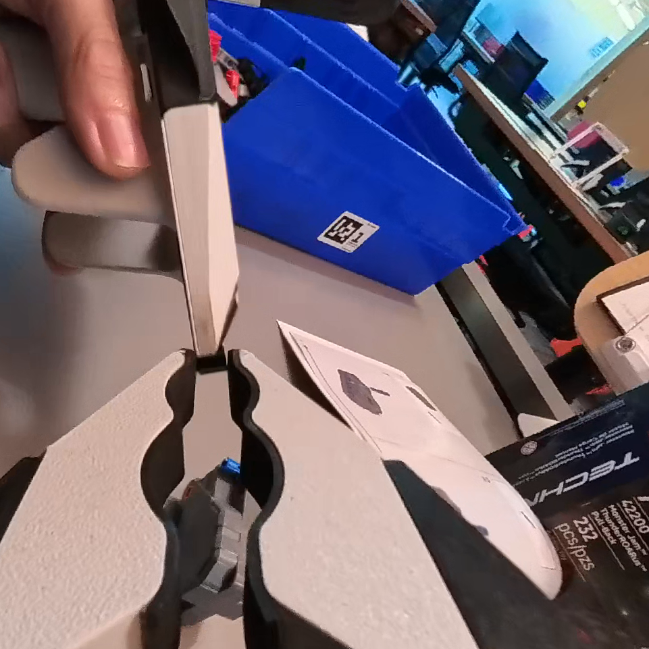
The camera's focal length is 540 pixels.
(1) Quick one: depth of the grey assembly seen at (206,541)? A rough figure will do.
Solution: ~16 centimetres
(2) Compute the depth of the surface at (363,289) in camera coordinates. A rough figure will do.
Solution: ~47 centimetres
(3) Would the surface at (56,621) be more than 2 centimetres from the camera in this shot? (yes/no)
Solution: yes
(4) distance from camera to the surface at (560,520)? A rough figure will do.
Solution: ~32 centimetres
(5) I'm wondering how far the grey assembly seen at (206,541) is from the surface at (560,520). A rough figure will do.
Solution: ~23 centimetres
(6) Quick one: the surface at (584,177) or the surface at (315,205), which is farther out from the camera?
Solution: the surface at (584,177)
